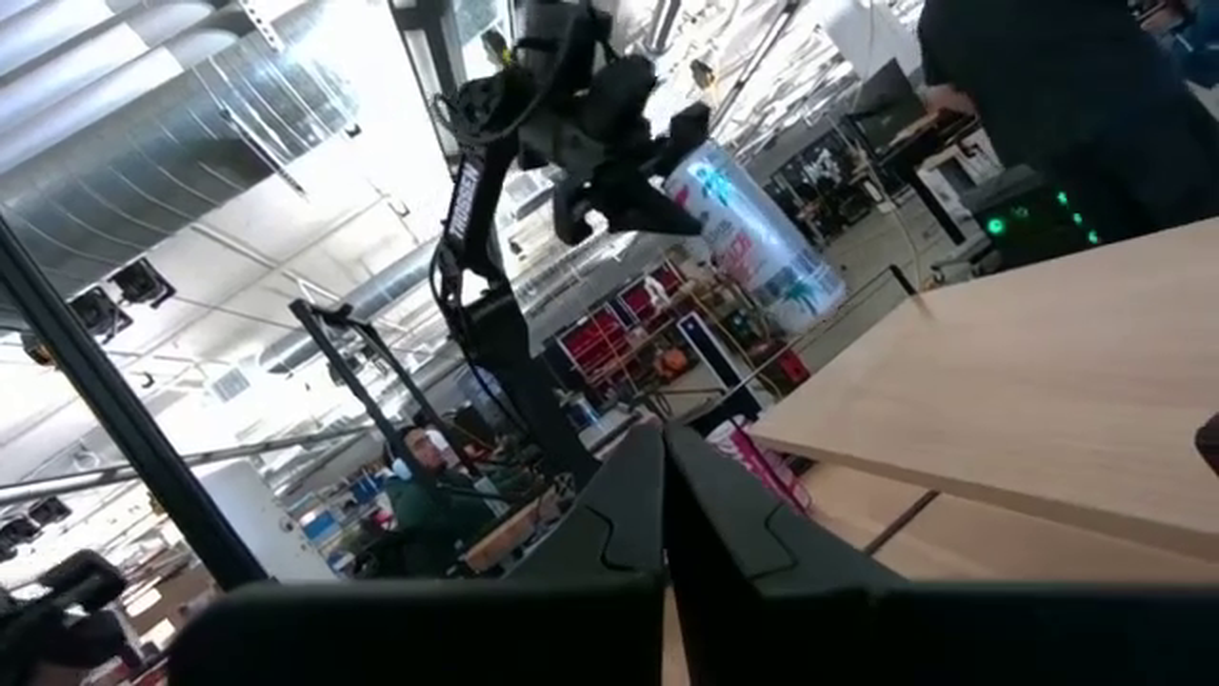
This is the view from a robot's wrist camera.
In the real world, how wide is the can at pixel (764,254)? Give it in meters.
0.061m
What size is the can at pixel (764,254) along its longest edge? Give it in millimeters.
158mm
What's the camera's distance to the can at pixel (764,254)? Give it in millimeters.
458mm
